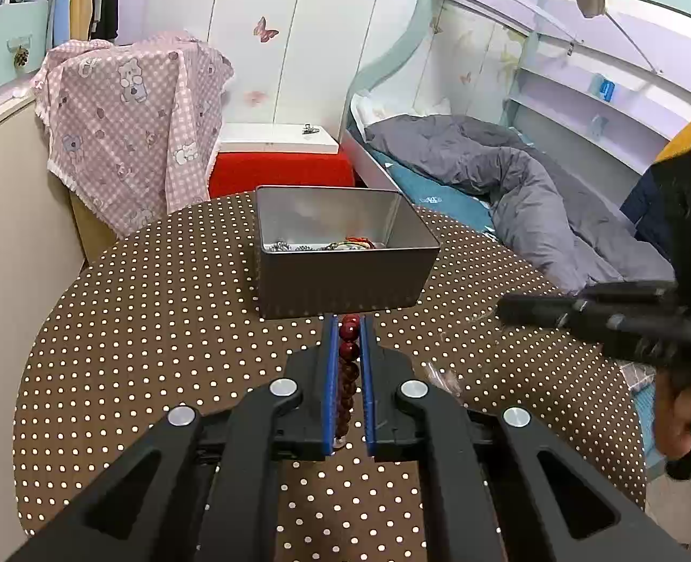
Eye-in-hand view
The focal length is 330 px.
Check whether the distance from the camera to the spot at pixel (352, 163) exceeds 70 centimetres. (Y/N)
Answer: Y.
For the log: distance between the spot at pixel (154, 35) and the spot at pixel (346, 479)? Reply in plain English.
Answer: About 172.4 centimetres apart.
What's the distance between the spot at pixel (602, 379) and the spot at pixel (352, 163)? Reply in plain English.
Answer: Estimated: 152.0 centimetres.
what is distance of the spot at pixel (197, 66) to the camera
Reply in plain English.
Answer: Estimated at 86.4 centimetres.
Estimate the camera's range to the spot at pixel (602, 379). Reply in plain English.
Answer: Around 26.2 centimetres.
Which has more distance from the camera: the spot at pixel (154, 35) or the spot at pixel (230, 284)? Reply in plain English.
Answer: The spot at pixel (154, 35), I'd say.
